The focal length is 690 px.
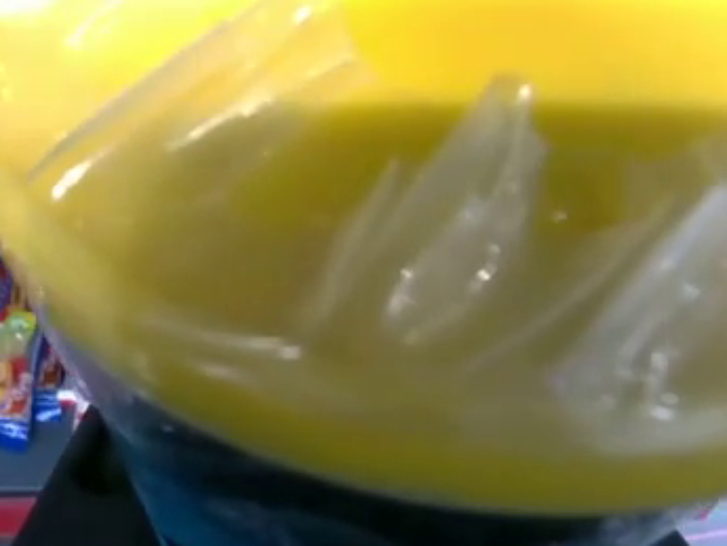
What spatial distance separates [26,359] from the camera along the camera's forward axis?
603mm

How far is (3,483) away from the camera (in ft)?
1.840

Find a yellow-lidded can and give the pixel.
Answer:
(433, 207)

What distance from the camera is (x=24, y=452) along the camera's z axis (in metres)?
0.577

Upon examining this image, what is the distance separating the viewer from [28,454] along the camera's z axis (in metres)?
0.577
